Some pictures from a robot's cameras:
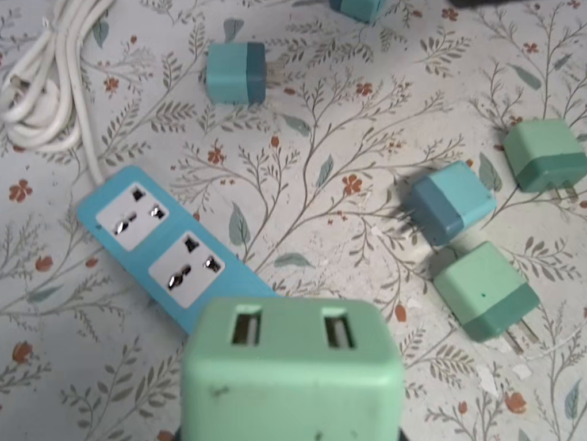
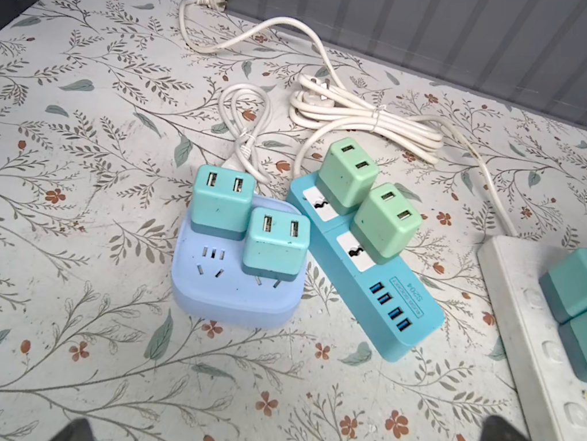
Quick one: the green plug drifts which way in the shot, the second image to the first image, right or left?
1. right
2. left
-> 1
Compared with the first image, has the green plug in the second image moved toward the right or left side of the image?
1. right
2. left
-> 2
